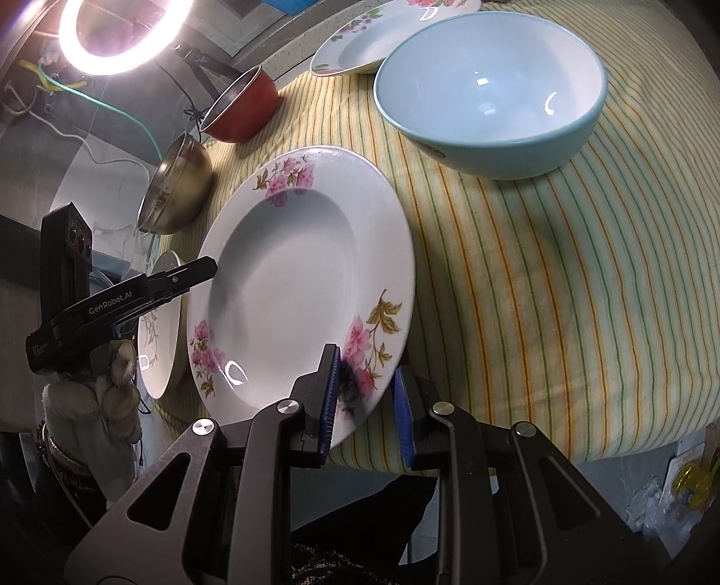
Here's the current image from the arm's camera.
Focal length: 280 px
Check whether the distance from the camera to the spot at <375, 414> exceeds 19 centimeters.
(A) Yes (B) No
(B)

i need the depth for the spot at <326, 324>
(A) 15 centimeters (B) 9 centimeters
(A)

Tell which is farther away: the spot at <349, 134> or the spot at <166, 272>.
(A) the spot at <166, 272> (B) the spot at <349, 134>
(B)

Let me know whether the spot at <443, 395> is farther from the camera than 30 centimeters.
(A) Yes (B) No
(B)

